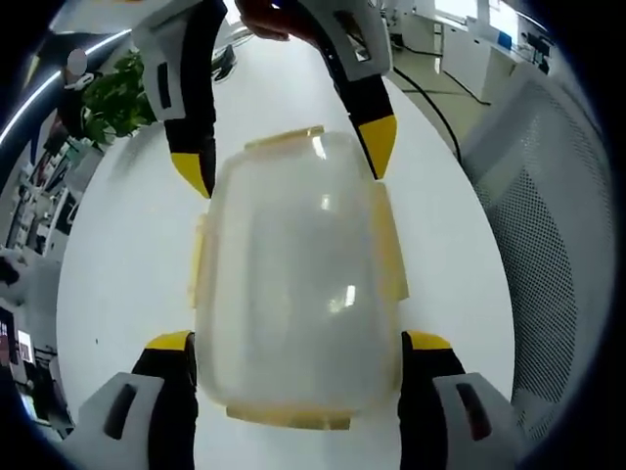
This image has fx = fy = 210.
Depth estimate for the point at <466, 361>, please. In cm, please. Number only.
11.1
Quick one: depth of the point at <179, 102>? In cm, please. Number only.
7.2
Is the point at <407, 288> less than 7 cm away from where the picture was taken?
no
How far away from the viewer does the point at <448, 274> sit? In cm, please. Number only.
14.5
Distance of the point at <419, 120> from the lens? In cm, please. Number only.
22.0
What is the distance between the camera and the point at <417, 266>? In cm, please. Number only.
15.5
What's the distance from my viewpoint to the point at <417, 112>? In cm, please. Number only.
22.8
